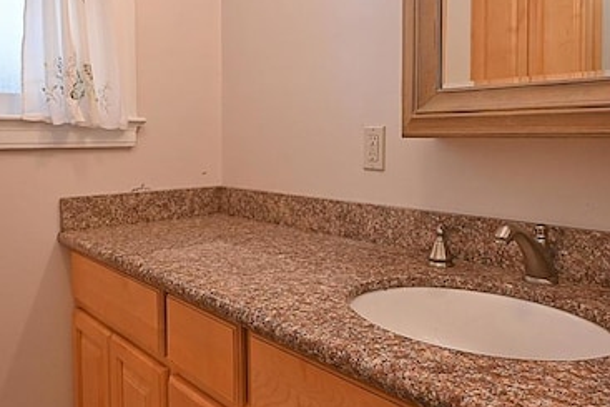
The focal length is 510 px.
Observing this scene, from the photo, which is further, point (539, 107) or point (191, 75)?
point (191, 75)

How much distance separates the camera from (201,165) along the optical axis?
6.33 feet

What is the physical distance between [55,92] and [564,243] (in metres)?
1.42

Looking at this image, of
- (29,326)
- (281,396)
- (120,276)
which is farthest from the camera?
(29,326)

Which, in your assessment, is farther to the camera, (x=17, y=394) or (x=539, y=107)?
(x=17, y=394)

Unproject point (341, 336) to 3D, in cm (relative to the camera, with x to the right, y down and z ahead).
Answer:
(5, 20, 78)

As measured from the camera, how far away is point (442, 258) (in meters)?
1.20

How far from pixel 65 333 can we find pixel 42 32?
960 mm

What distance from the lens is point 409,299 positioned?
1.10m

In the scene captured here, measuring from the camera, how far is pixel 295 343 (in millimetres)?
807

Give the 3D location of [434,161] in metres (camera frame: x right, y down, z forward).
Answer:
(0.33, -0.11, 1.29)

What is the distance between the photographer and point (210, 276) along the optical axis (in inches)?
43.3

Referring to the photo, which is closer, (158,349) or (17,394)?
(158,349)

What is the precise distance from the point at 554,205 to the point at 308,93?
2.63ft

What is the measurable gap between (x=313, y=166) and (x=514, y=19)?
29.5 inches

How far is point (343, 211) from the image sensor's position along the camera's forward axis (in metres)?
1.52

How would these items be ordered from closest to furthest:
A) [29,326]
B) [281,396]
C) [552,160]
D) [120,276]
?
[281,396], [552,160], [120,276], [29,326]

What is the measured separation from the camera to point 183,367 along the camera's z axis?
3.73 feet

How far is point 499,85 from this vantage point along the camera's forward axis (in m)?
1.06

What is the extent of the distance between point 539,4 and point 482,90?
0.65 ft

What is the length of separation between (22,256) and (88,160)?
0.35 metres

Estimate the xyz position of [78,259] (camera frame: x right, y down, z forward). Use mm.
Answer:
(-706, 172, 1590)

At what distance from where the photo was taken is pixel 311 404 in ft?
2.74
